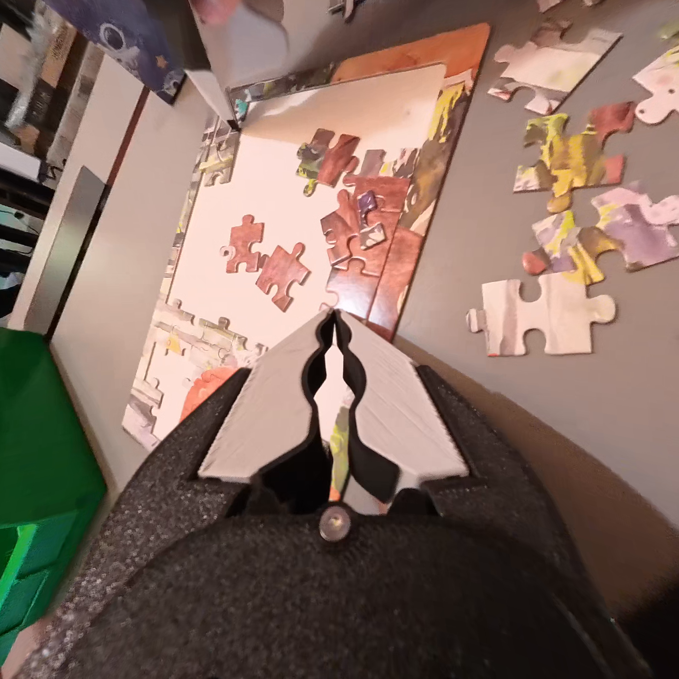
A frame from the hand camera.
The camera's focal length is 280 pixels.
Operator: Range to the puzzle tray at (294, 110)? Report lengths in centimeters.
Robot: 19 centimeters
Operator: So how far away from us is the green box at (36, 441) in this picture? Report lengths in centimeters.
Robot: 25 centimeters
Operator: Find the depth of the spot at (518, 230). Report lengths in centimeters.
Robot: 12 centimeters
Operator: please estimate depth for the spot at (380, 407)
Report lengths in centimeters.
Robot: 8 centimeters
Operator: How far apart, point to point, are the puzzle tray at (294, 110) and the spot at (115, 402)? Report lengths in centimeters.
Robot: 29 centimeters
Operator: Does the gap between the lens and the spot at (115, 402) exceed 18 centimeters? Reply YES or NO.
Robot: YES
